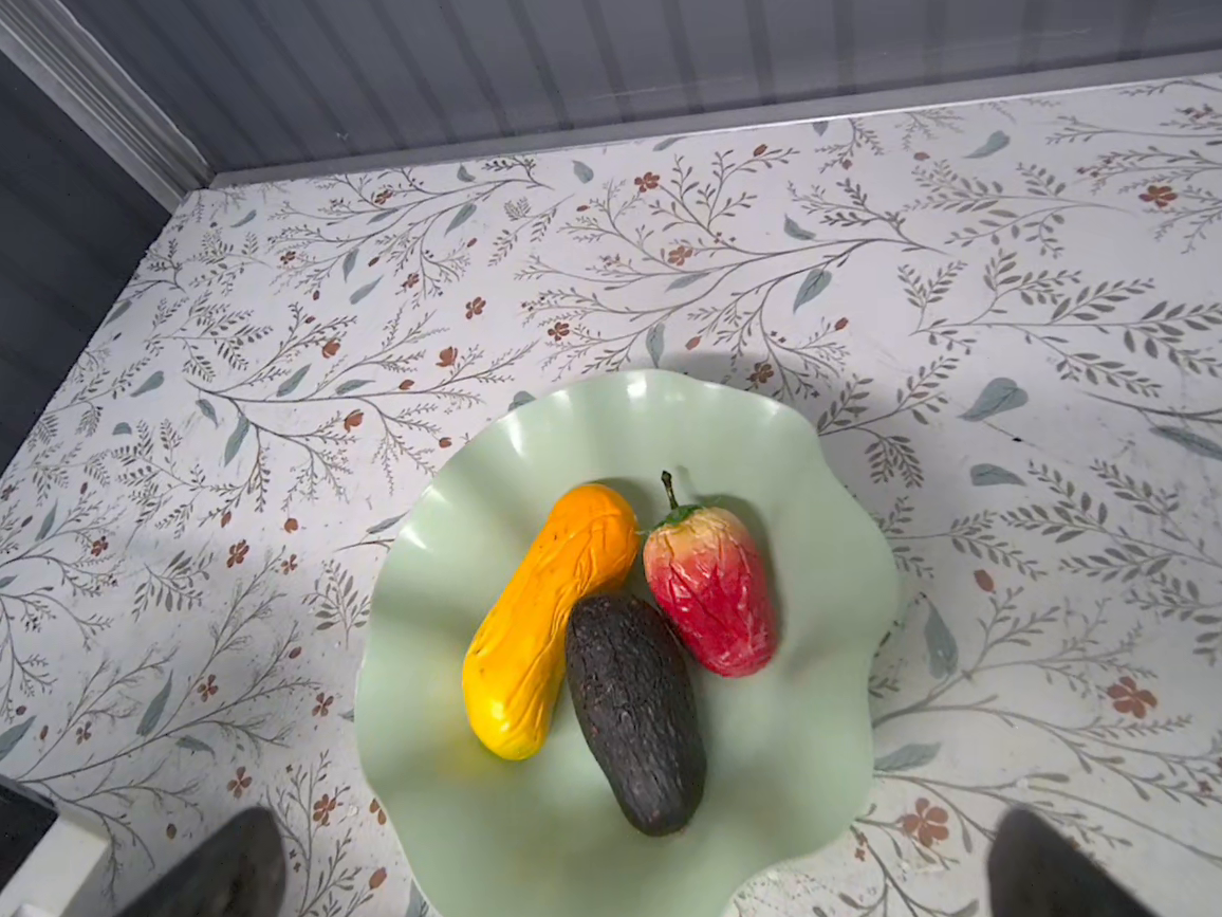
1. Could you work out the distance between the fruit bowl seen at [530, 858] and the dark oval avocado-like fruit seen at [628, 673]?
7.5 cm.
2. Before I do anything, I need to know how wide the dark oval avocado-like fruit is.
4.6 cm.
